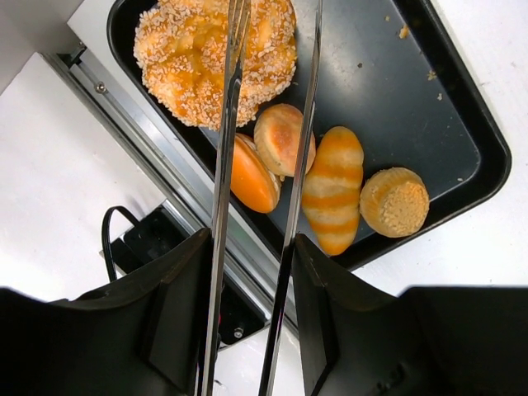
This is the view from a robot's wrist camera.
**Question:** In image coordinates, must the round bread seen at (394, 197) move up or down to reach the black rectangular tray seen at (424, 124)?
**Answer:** up

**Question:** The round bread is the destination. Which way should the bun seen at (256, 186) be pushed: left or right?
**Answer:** right

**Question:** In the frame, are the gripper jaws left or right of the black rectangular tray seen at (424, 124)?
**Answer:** left

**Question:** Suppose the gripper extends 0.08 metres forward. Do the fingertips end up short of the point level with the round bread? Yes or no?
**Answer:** yes

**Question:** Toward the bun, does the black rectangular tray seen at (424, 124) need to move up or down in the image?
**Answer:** down

